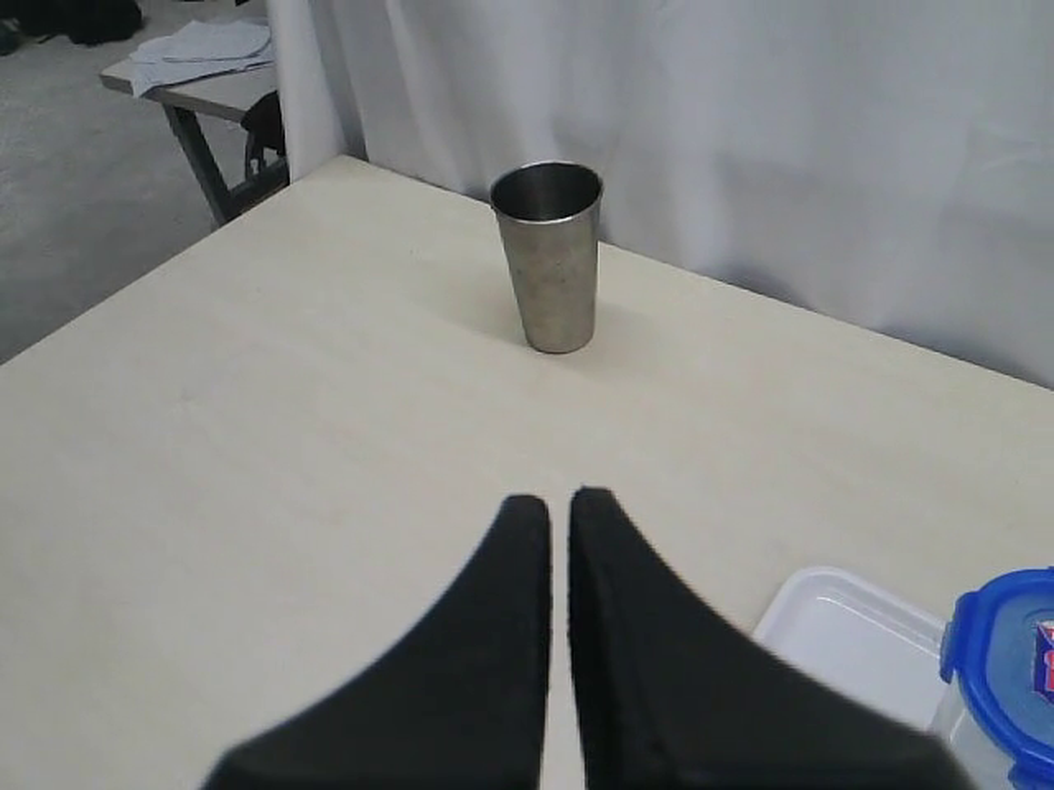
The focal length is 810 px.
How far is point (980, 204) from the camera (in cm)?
59.9
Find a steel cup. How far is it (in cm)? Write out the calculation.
Location: (550, 254)
Opposite edges: (546, 163), (546, 353)
Apparent span = 353 - 163 = 190 px
Real span: about 16.2 cm
Depth = focal length * real span / apparent span = 810 * 16.2 / 190 = 69.1 cm
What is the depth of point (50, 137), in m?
3.020
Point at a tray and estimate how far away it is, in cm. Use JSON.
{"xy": [842, 634], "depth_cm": 50.2}
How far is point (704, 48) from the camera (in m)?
0.655
